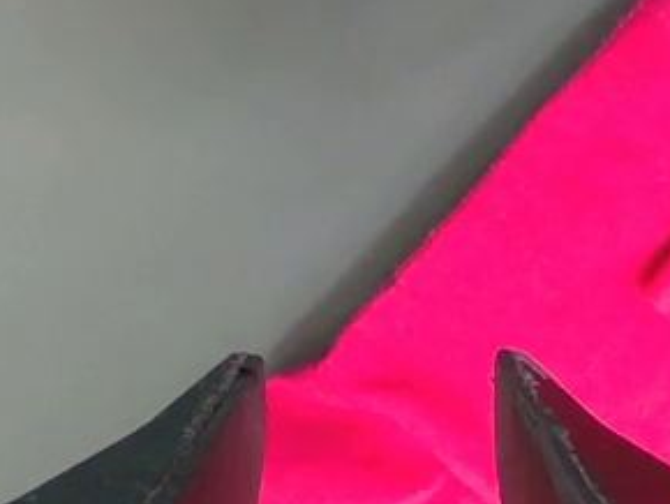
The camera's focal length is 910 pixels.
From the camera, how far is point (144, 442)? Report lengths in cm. 10.2 cm
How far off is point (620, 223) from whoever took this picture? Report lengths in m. 0.202 m
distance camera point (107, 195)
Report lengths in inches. 8.0 in
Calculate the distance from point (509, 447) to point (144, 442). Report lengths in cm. 5.3 cm
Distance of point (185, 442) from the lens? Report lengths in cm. 10.2 cm
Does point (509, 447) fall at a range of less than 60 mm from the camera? Nope
